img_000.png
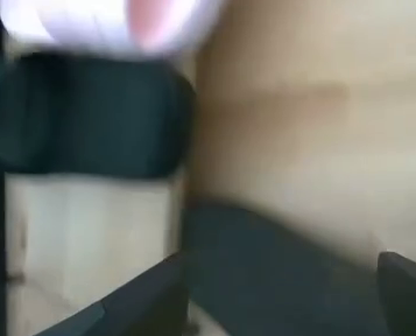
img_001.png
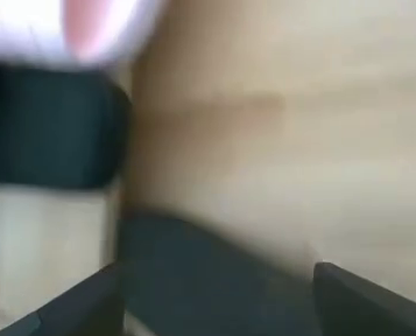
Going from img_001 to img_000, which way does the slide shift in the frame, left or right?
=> right
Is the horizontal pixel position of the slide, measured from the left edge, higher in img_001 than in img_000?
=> no
